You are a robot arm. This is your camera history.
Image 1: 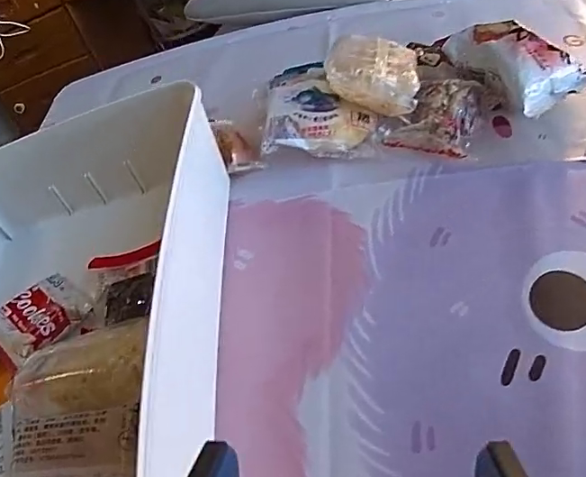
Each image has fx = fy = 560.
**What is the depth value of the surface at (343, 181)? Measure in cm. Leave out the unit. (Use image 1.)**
38.5

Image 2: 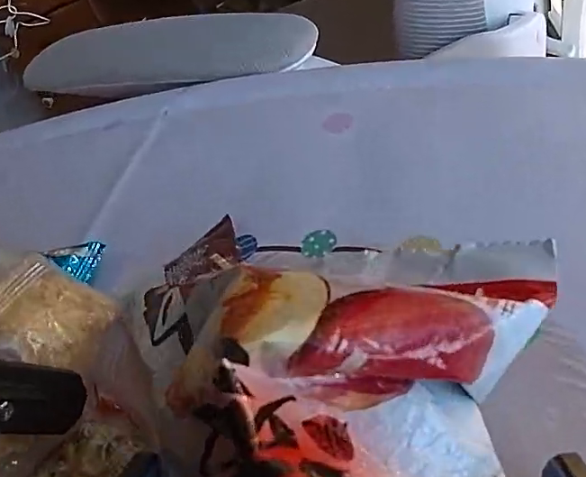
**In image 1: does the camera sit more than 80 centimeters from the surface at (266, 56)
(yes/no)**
no

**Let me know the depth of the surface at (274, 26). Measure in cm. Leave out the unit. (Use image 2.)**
30.7

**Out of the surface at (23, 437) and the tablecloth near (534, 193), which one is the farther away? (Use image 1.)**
tablecloth near (534, 193)

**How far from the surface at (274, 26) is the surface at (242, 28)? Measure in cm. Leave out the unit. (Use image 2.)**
2.0

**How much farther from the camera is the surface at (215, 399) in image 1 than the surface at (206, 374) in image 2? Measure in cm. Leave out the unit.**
21.9

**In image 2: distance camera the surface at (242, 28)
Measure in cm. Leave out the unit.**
31.3

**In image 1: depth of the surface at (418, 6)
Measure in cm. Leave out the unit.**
51.6

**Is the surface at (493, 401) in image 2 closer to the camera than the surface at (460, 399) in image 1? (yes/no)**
yes

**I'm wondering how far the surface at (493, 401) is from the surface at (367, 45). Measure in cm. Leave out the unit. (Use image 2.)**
59.5

